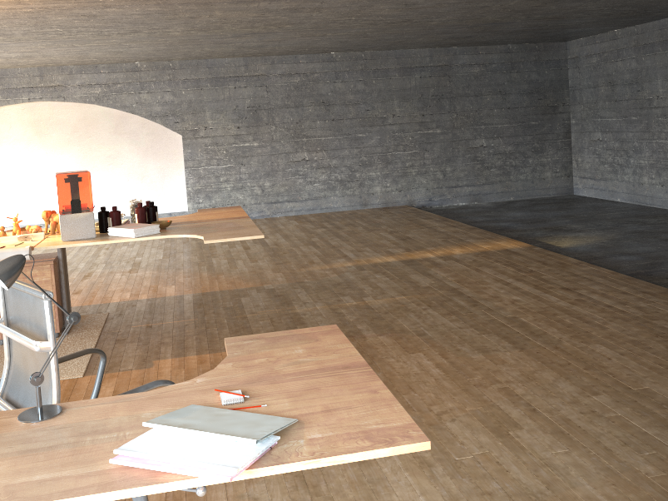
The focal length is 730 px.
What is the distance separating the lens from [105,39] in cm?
802

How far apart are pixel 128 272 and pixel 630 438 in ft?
18.7

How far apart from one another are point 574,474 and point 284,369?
146 cm

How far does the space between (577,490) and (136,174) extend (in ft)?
31.6

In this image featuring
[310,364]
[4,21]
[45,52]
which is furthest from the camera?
[45,52]

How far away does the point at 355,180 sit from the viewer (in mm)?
11730

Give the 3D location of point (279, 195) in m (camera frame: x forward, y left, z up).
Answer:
(11.52, 0.86, 0.87)

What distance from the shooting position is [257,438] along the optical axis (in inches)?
62.1

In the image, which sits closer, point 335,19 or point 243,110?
point 335,19

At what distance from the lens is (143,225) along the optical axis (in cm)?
505

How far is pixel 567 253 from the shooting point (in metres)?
7.59

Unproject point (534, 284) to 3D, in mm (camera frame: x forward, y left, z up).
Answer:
(6036, -1630, -269)

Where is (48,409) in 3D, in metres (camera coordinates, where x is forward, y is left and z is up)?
(1.91, 0.72, -0.40)

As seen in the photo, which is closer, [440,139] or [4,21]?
[4,21]

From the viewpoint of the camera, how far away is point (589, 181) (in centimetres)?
1201

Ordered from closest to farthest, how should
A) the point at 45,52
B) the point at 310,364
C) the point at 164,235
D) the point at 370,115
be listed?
the point at 310,364 → the point at 164,235 → the point at 45,52 → the point at 370,115

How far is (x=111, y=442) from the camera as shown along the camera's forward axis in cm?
169

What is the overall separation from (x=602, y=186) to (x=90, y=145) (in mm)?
8048

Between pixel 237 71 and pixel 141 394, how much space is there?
31.7 ft

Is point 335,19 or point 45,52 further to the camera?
point 45,52

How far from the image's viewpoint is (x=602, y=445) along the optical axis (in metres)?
3.16

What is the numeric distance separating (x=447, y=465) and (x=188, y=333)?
2.67 metres

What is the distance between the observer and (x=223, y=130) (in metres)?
11.2
